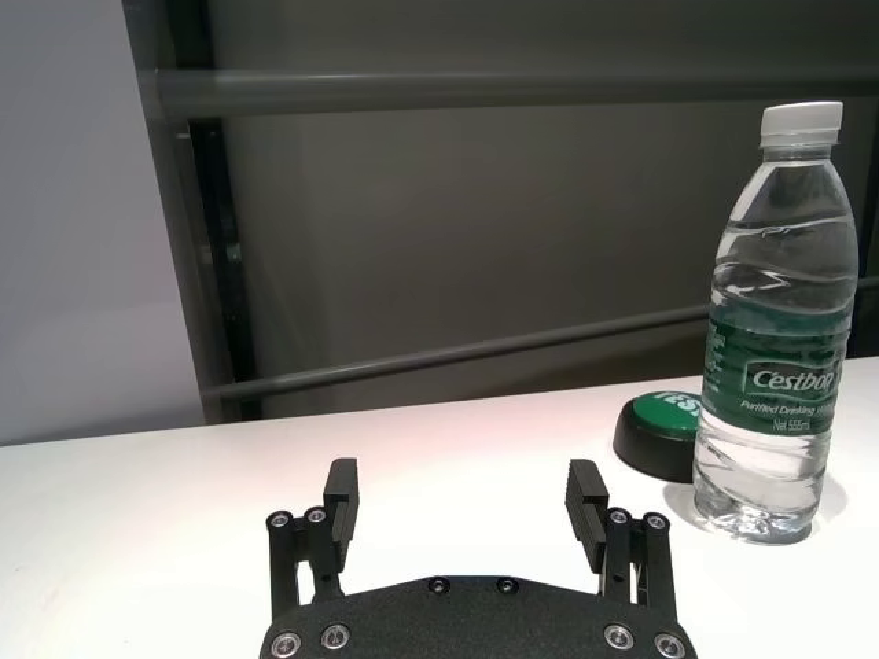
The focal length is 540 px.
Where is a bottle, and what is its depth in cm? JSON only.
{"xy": [786, 267], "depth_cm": 24.3}
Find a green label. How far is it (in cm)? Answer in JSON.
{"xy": [767, 383], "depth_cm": 25.8}
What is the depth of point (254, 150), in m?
0.784
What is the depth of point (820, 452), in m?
0.265
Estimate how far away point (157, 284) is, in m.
0.456
